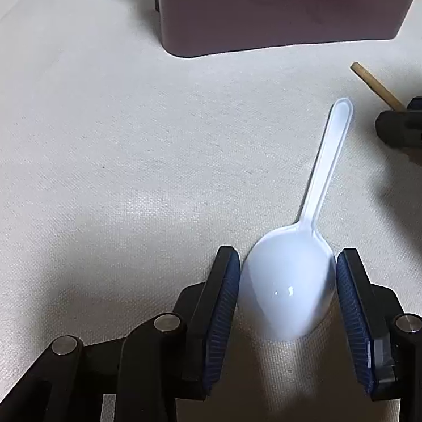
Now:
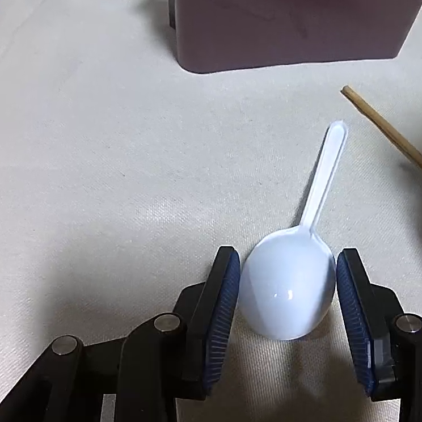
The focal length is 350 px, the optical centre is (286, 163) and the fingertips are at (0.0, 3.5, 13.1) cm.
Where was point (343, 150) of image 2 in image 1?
[345, 136]
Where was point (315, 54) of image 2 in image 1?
[308, 35]
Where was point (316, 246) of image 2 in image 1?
[317, 244]
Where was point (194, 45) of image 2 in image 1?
[179, 28]
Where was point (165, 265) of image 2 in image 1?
[158, 262]
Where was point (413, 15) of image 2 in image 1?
out of view
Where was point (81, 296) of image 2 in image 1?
[71, 297]
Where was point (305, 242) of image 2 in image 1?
[306, 240]
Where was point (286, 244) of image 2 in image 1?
[287, 242]
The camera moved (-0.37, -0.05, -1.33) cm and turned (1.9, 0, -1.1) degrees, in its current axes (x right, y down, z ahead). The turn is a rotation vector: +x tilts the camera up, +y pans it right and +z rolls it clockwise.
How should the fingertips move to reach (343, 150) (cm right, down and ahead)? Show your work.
Match in image 1: (345, 136)
Lens distortion: small
Corrected for the turn = (345, 136) rotated by (-1.9, 0, 1.1) degrees = (345, 149)
Shift in x = 345 − 343 = 2 px, too small to triangulate
Depth ≈ 19.4 cm
Right of the camera = (x − centre x) × depth / focal length = (343 − 286) × 19.4 / 350 = 3.2 cm
Down from the camera = (y − centre y) × depth / focal length = (150 − 163) × 19.4 / 350 = -0.7 cm
Offset = (right, down, depth) − fingertips = (3.2, -0.7, 19.4) − (0.0, 3.5, 13.1) = (3.2, -4.2, 6.3) cm
Between the fingers? no
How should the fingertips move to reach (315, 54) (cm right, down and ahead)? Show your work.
Match in image 1: (308, 35)
Lens distortion: small
Corrected for the turn = (308, 35) rotated by (-1.9, 0, 1.1) degrees = (310, 48)
Shift in y = 48 − 54 = -6 px, too small to triangulate
Depth ≈ 23.3 cm
Right of the camera ≈ 2.0 cm
Down from the camera ≈ -7.6 cm
Offset = (right, down, depth) − fingertips = (2.0, -7.6, 23.3) − (0.0, 3.5, 13.1) = (2.0, -11.1, 10.2) cm
Between the fingers? no
